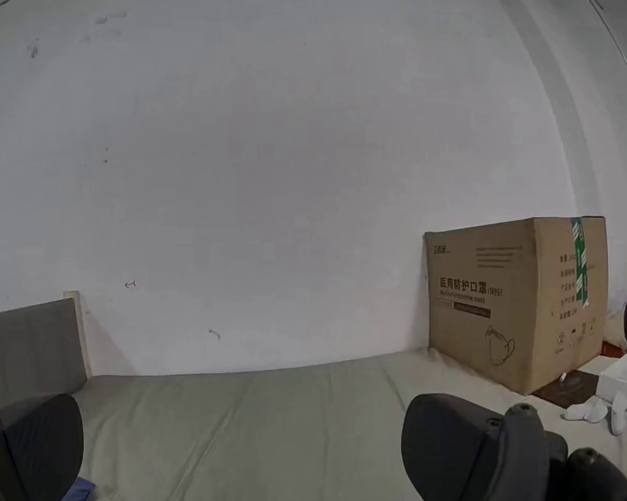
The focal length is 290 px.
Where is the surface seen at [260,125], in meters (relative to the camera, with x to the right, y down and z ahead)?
(-0.202, -0.520, 1.143)

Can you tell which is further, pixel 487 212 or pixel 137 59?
pixel 487 212

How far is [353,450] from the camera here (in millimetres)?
566

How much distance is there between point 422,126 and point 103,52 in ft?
5.298

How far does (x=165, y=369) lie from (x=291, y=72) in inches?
55.11

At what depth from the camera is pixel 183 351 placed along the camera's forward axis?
1051 millimetres

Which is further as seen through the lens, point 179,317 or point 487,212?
point 487,212

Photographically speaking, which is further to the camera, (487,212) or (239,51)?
(487,212)

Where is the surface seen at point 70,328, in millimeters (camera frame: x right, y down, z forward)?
(-934, 312, 850)

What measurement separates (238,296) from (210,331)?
0.182 metres

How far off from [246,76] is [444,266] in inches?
45.41

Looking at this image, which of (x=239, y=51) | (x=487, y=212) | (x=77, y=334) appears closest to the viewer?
(x=77, y=334)

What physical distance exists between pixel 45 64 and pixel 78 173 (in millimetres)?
809

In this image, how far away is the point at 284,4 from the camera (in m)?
1.194

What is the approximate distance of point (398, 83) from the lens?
128.1 cm

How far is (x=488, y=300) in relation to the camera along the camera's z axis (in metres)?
0.896

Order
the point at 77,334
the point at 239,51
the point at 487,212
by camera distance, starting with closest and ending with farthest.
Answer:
the point at 77,334
the point at 239,51
the point at 487,212

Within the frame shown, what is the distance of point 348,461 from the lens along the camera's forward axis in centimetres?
52.6

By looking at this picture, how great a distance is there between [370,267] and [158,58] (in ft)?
4.418

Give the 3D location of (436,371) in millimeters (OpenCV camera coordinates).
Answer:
(462, 420, 970)

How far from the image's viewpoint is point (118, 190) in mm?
1015

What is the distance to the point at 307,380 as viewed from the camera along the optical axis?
994 millimetres

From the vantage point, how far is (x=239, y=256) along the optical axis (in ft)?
3.647
